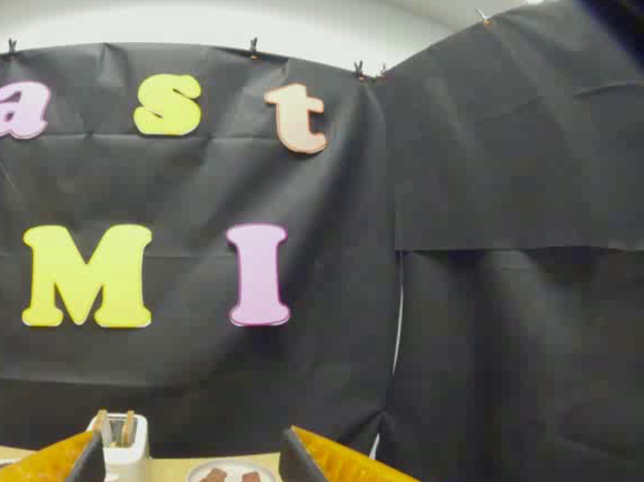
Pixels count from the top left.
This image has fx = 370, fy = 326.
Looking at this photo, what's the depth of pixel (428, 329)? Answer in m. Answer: 0.972
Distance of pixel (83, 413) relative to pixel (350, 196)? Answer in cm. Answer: 104.8
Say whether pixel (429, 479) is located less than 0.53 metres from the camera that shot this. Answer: no
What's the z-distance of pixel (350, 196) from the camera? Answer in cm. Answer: 111.0
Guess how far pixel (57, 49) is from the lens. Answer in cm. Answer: 79.3
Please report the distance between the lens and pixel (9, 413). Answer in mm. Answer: 556
